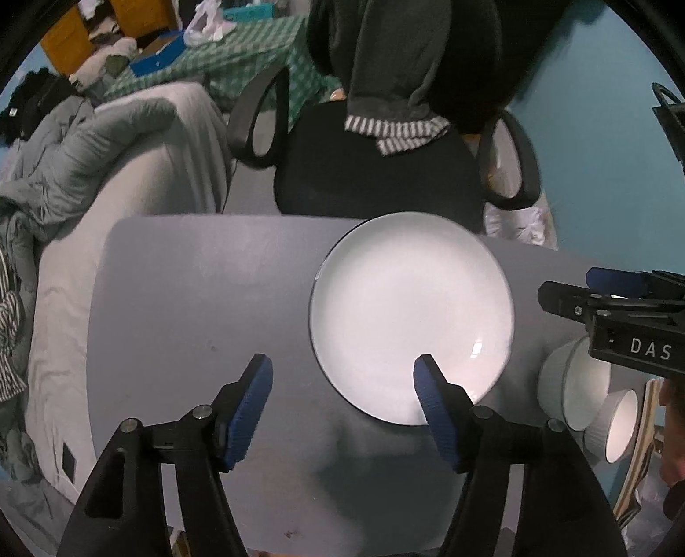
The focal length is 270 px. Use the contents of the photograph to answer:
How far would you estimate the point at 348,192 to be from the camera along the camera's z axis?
1.751ft

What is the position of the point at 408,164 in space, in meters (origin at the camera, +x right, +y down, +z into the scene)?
(0.150, -0.260, 0.563)

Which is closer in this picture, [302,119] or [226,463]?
[226,463]

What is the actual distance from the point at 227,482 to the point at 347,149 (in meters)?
0.629

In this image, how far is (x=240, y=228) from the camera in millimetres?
263

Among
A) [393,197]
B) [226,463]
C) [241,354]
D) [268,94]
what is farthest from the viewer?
[268,94]

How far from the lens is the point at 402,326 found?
0.242 meters

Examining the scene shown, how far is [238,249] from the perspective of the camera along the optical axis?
25.7 centimetres

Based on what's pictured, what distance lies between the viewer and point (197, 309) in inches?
9.40

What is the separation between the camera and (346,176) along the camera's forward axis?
0.543m

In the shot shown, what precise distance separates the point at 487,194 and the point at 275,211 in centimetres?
78.2

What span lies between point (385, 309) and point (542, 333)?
20.7cm

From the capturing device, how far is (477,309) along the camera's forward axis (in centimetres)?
23.2

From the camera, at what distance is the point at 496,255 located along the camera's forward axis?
0.274m

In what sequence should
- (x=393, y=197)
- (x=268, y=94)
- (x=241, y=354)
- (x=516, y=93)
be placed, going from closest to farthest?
(x=241, y=354) < (x=393, y=197) < (x=516, y=93) < (x=268, y=94)

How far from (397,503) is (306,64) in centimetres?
143.3

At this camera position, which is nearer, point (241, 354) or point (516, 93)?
point (241, 354)

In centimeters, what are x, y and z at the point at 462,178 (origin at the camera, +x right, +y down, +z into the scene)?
(28.2, -23.8, 56.2)

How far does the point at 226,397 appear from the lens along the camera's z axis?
0.273 feet

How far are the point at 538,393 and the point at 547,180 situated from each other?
2.420 ft

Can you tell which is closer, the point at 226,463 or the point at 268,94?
the point at 226,463

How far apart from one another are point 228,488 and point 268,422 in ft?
0.318

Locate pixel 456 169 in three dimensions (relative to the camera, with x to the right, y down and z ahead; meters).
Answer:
(0.272, -0.262, 0.568)
